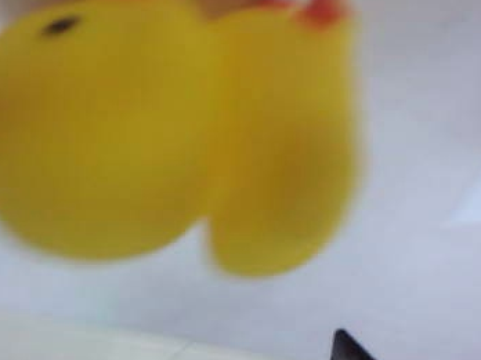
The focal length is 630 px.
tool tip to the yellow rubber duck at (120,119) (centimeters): 4.0
